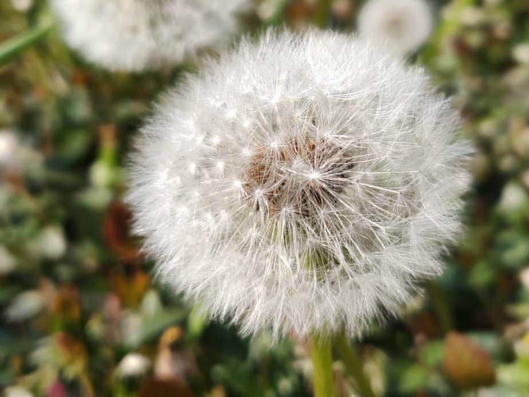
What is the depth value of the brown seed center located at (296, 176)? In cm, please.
14.0 cm
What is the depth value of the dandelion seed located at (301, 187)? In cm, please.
14.0 cm
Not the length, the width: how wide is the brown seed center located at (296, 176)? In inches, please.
0.5 in
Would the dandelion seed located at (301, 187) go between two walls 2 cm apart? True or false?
false
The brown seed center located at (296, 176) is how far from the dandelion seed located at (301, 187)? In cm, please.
0.2 cm
